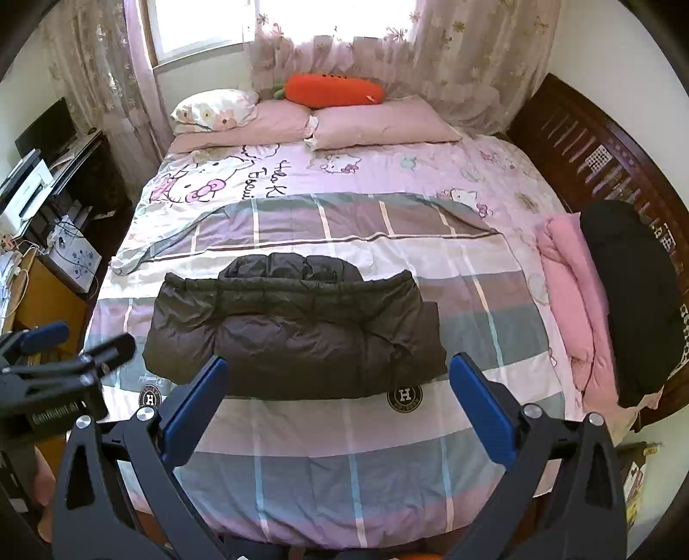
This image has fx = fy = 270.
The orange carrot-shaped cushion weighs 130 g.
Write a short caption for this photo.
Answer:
Robot arms reach toward a dark puffy garment lying on a bed in a bedroom.
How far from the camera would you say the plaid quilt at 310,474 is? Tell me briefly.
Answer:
From where the picture was taken, the plaid quilt at 310,474 is about 44.4 centimetres away.
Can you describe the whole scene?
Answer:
A bed with pink Hello Kitty bedding and a striped cover fills most of the view, with a dark puffy garment lying in the middle. Pillows and an orange carrot-shaped cushion sit at the far end by a curtained window, and a desk with electronics stands on the left. Black robot arms with blue parts reach in from the bottom and left.
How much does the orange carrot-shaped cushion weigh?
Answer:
130 g
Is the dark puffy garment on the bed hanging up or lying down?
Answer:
It is lying down on top of the bed cover.
